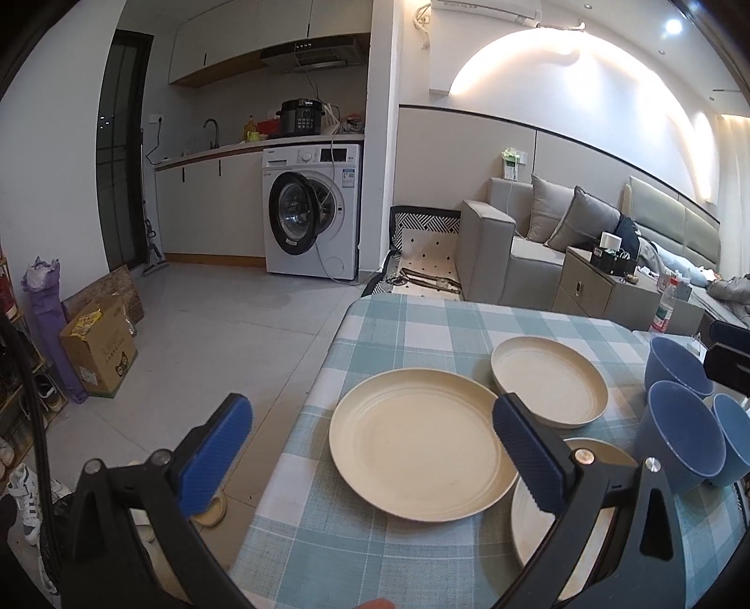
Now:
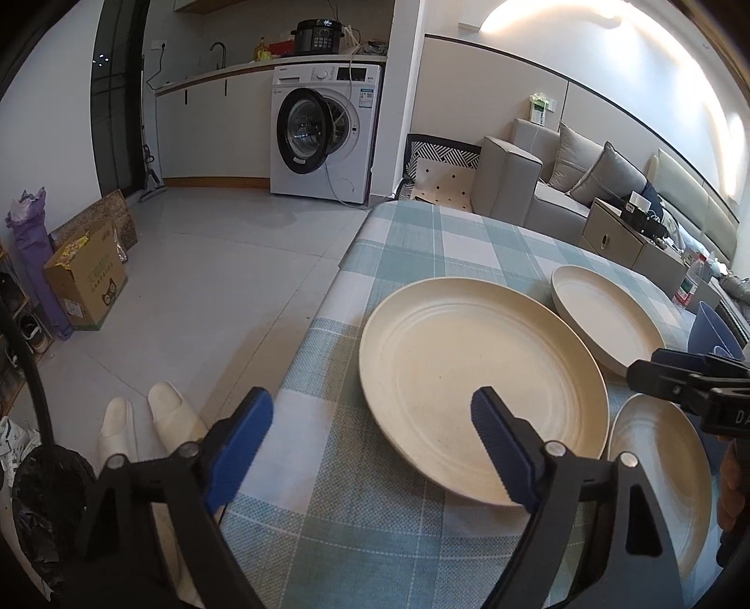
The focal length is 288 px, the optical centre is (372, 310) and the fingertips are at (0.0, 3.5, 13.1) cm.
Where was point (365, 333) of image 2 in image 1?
[334, 417]
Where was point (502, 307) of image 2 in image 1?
[442, 387]
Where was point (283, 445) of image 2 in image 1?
[284, 486]
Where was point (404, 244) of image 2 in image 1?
[372, 339]
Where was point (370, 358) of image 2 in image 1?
[337, 433]
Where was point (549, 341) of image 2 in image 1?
[482, 408]
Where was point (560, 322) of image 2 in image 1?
[490, 393]
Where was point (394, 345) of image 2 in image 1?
[356, 422]
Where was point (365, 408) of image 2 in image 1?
[336, 464]
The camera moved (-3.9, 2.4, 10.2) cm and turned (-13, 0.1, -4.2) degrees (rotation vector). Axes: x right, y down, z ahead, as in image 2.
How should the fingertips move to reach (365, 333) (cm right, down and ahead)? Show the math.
In image 1: (334, 417)
Lens distortion: too large to triangulate
Estimated depth ≈ 18.6 cm
Right of the camera = (x - centre x) * depth / focal length = (365 - 372) * 18.6 / 288 = -0.5 cm
Down from the camera = (y - centre y) * depth / focal length = (333 - 310) * 18.6 / 288 = 1.5 cm
From the fingertips = (right, down, depth) - fingertips = (-0.5, 1.5, 18.6) - (0.0, 3.5, 13.1) = (-0.5, -2.0, 5.5) cm
Between the fingers? no
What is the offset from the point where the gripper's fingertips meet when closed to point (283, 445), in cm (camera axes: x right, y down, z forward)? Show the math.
In image 1: (284, 486)
Lens distortion: too large to triangulate
Estimated depth ≈ 14.8 cm
Right of the camera ≈ -5.1 cm
Down from the camera ≈ 7.8 cm
From the fingertips = (right, down, depth) - fingertips = (-5.1, 7.8, 14.8) - (0.0, 3.5, 13.1) = (-5.1, 4.3, 1.7) cm
Between the fingers? no
